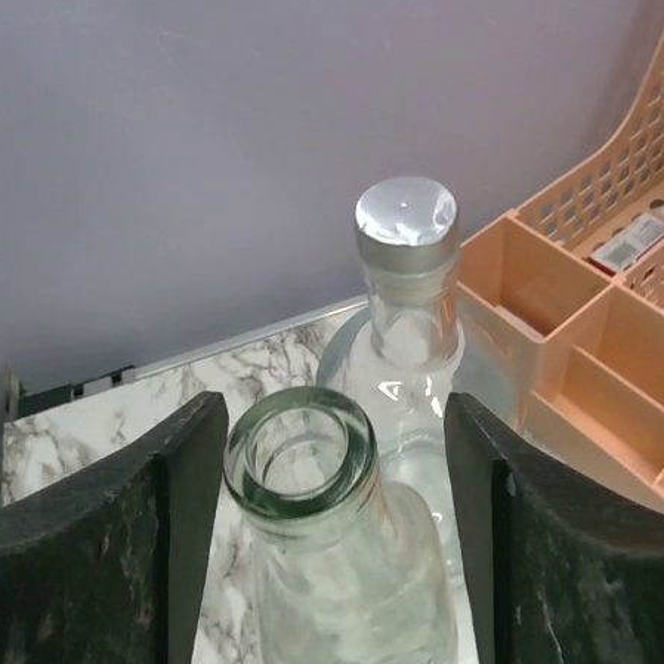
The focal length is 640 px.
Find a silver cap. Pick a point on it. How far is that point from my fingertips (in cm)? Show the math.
Where the fingertips would meet: at (338, 406), depth: about 14.9 cm
Silver cap: at (407, 209), depth: about 19.6 cm
Ahead = object depth - fingertip depth = 19.6 - 14.9 = 4.7 cm
Right of the fingertips: about 1.9 cm
Down from the fingertips: about -5.4 cm
Distance = sqrt(ahead^2 + right^2 + down^2) = sqrt(4.7^2 + 1.9^2 + (-5.4)^2) = 7.4 cm
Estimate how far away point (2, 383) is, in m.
0.474
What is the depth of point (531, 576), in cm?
7.7
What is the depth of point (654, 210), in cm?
50.6
